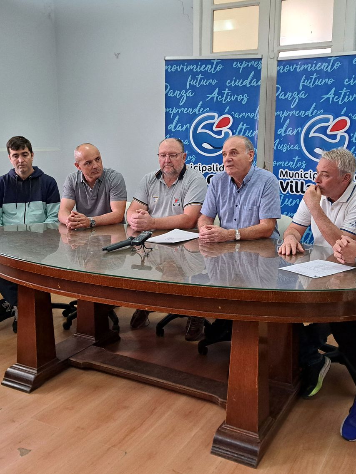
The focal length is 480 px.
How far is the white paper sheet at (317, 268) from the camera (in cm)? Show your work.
Edges: (279, 269), (354, 267)
Physical span ≈ 31.7 cm
Span in pixels = sqrt((354 - 279)^2 + (269 - 267)^2) = 75 px
Distance = focal length * physical span / span in pixels = 480 * 31.7 / 75 = 202.9 cm
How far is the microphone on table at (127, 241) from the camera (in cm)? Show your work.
Edges: (103, 251), (152, 231)
Physical span ≈ 26.8 cm
Span in pixels = sqrt((152 - 103)^2 + (251 - 231)^2) = 53 px
Distance = focal length * physical span / span in pixels = 480 * 26.8 / 53 = 242.7 cm
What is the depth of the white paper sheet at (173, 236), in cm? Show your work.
Edges: (146, 241), (197, 232)
Physical span ≈ 29.1 cm
Span in pixels = sqrt((197 - 146)^2 + (241 - 232)^2) = 52 px
Distance = focal length * physical span / span in pixels = 480 * 29.1 / 52 = 268.6 cm
